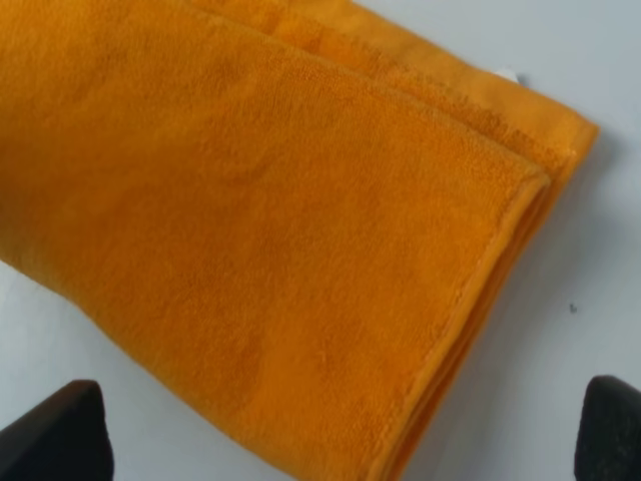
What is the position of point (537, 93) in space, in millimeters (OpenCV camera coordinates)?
(89, -62, 256)

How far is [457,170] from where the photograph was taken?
0.24 meters

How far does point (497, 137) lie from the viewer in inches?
10.06

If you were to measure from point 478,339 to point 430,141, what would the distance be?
0.08m

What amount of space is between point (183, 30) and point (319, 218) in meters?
0.11

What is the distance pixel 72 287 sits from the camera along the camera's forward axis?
28.0cm

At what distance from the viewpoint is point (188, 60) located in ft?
0.93

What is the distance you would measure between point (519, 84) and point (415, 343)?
0.387ft

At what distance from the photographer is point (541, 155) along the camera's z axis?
0.818 feet

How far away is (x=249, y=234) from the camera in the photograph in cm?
26.7

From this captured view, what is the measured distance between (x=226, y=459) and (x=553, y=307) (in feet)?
0.51

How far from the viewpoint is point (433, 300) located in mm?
236

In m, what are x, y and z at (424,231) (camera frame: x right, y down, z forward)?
(0.041, -0.004, 0.244)

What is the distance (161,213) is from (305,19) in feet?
0.37

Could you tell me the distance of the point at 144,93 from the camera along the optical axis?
28.6 cm

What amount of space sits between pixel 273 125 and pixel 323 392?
4.61 inches

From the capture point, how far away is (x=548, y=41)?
10.49 inches

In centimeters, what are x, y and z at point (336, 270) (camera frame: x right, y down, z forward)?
(0.6, 1.2, 25.5)
